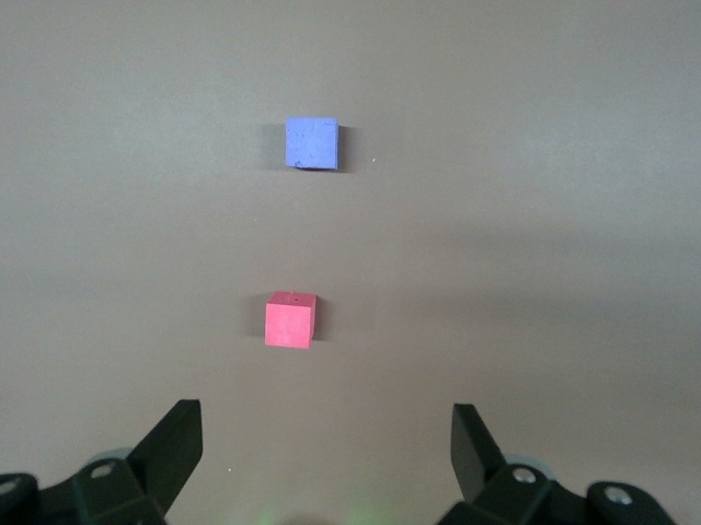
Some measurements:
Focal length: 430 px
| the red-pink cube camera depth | 566 mm |
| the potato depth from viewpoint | not visible |
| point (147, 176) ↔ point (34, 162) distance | 157 mm |
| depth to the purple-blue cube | 518 mm |
